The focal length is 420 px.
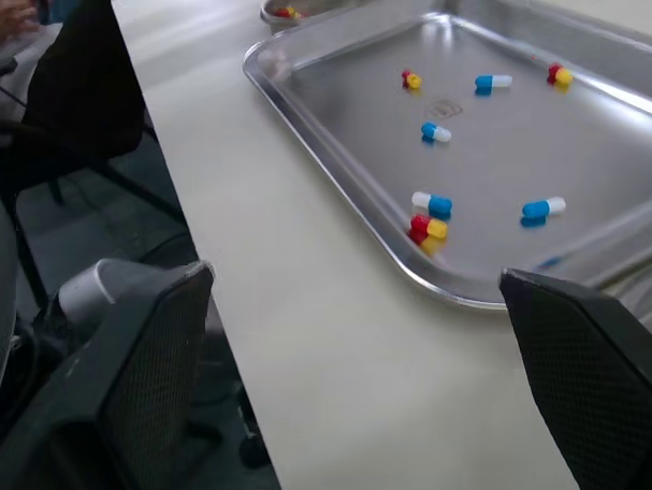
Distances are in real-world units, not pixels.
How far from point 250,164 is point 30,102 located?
0.90 metres

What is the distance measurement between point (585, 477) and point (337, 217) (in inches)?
6.66

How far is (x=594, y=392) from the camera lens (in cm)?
6.8

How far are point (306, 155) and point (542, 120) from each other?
0.15 metres

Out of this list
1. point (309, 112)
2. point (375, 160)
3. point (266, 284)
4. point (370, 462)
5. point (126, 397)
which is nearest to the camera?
point (126, 397)

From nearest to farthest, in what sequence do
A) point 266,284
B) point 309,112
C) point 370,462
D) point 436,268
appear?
point 370,462 < point 436,268 < point 266,284 < point 309,112

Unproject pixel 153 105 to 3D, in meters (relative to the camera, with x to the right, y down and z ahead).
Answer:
(-0.148, -0.119, 0.357)

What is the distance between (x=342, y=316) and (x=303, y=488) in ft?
0.23

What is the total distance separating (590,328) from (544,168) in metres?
0.18

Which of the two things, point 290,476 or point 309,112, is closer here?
point 290,476

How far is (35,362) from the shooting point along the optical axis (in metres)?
0.30

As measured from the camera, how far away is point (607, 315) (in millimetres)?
70

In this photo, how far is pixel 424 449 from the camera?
0.14 metres

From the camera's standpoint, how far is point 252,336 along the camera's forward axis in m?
0.18

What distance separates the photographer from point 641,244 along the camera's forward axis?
0.495ft

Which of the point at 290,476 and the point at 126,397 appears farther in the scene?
the point at 290,476

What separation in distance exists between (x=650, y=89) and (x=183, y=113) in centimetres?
31.9

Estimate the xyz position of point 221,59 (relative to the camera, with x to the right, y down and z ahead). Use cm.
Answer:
(-9.8, -17.5, 39.4)

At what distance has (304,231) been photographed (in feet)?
0.73

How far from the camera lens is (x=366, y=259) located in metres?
0.20

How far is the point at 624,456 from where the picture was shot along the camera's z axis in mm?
62

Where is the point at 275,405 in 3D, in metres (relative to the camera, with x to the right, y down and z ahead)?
(-0.020, 0.063, 0.163)

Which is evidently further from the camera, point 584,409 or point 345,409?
point 345,409
